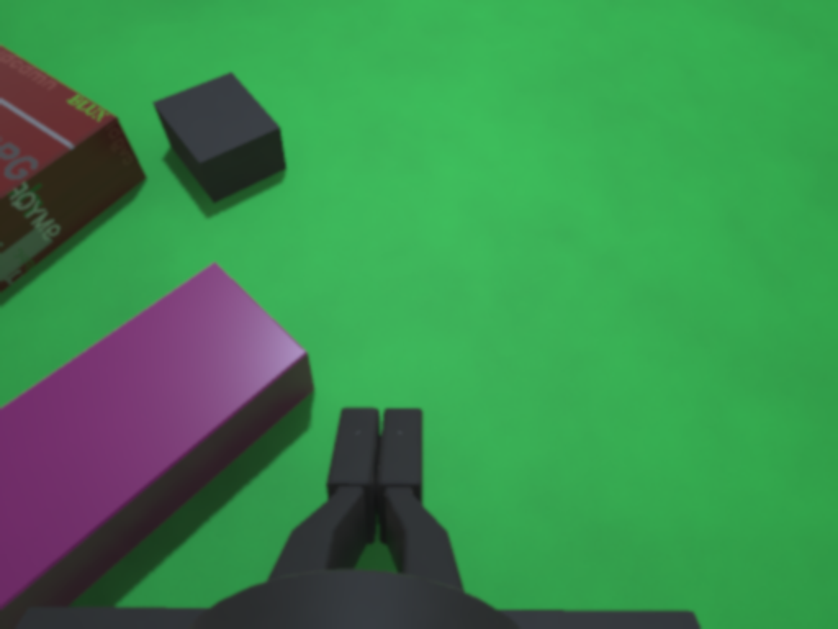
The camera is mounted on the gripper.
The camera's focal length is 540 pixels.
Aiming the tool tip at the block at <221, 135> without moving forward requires 6 cm left and 6 cm up.
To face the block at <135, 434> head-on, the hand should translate 6 cm left and 1 cm up.
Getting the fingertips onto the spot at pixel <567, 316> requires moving 6 cm right, 0 cm up and 6 cm forward.
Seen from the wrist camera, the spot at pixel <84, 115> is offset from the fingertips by 10 cm left.
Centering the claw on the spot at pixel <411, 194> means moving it 1 cm right and 4 cm up.
